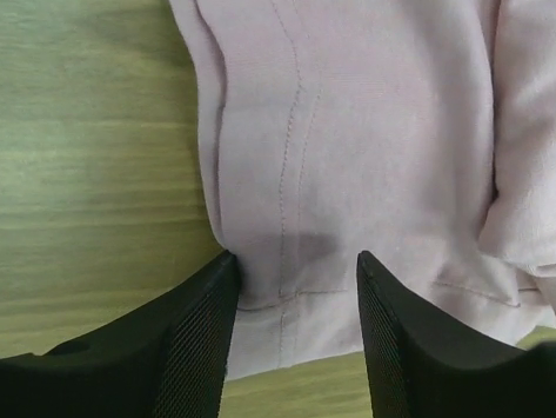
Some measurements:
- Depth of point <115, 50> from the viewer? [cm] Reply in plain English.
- Point <115, 50> sits about 12.2 centimeters away.
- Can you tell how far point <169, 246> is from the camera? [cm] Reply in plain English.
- Around 14.7 centimeters.
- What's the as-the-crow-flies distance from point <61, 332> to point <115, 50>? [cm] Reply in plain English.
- It's about 8.9 centimeters.
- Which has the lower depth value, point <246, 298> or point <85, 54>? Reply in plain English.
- Point <85, 54> is nearer the lens.
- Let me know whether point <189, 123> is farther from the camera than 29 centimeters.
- no
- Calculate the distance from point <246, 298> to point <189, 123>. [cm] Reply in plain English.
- roughly 6.0 centimeters
